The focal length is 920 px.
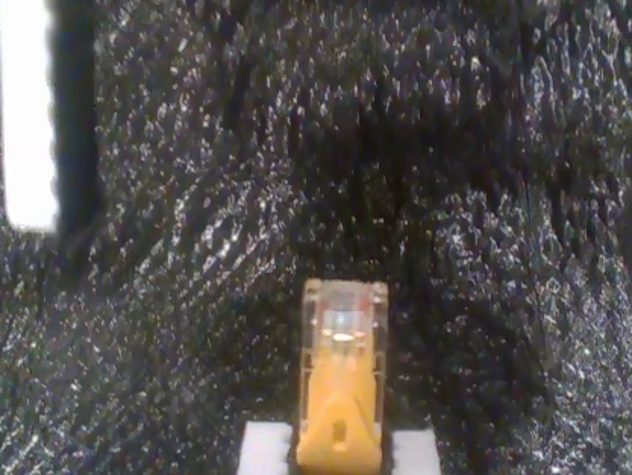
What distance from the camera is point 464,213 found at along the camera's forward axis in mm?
388

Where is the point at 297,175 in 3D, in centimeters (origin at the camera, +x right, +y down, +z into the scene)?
(-0.8, -2.7, 39.7)

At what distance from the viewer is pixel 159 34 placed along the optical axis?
1.336 feet

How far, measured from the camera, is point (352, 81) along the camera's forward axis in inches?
15.62

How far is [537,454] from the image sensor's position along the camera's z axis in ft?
1.23

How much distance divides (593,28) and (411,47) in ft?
0.25

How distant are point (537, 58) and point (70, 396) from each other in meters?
0.25

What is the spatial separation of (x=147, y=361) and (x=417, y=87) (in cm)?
16.5

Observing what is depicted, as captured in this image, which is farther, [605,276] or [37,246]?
[37,246]

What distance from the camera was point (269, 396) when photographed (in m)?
0.39

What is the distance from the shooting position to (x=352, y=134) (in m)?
0.40

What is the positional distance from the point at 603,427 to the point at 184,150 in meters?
0.21

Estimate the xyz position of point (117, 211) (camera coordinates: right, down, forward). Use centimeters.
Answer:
(-8.6, -1.1, 40.6)

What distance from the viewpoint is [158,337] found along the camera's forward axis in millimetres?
399

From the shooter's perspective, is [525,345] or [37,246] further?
[37,246]

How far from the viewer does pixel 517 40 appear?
39.0 centimetres
